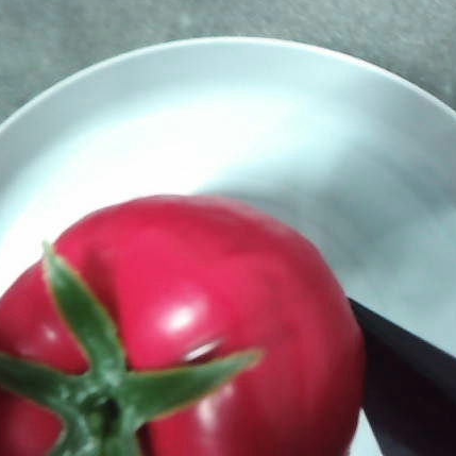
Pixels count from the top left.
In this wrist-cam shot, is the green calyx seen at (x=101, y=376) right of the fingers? no
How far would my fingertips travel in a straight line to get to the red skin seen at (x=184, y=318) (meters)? approximately 0.052 m
